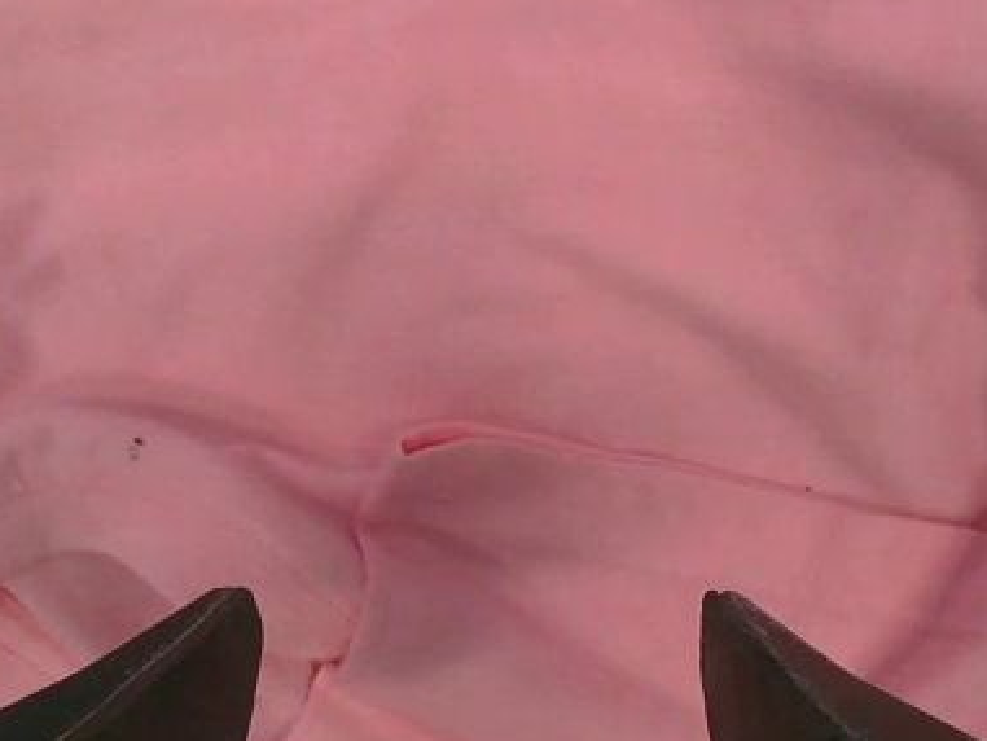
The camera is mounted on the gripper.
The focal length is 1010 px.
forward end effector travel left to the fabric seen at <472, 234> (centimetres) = 8
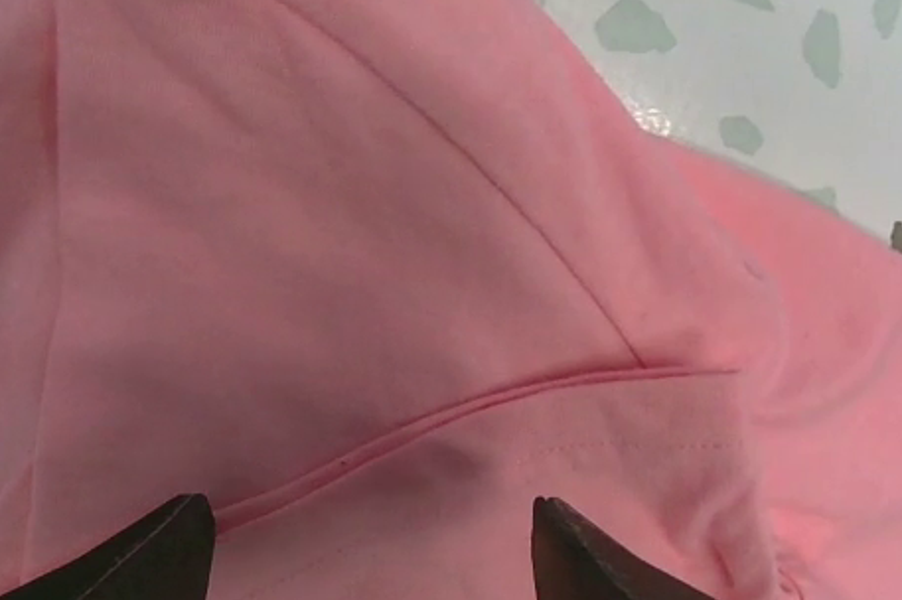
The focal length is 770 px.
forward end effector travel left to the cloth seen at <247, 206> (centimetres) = 4
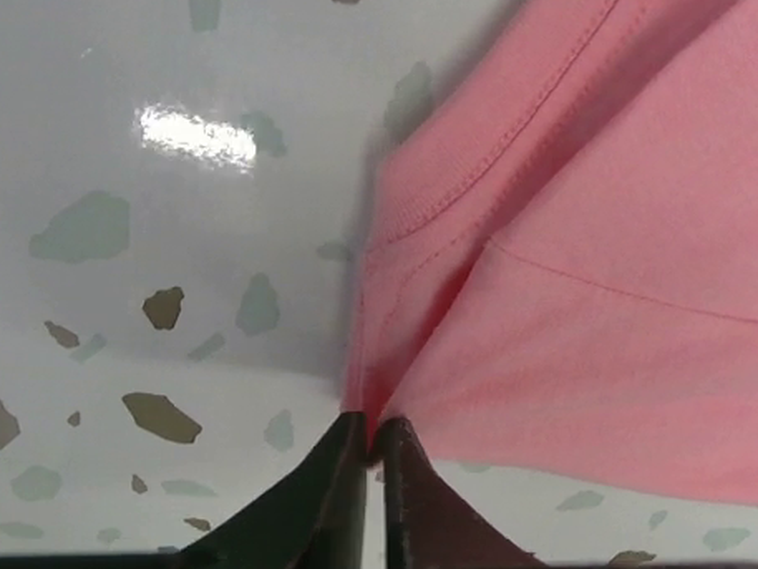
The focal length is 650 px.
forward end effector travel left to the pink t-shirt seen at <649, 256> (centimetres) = 3
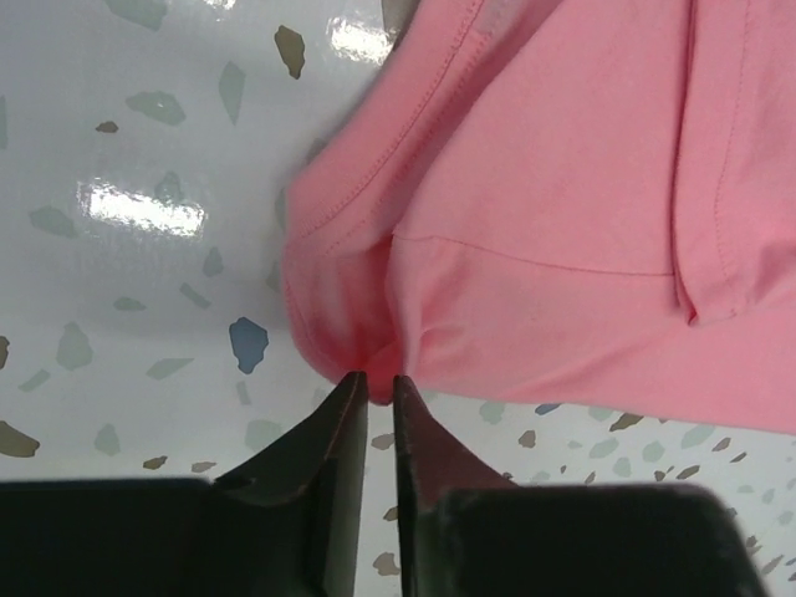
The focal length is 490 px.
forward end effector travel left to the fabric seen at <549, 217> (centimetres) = 5
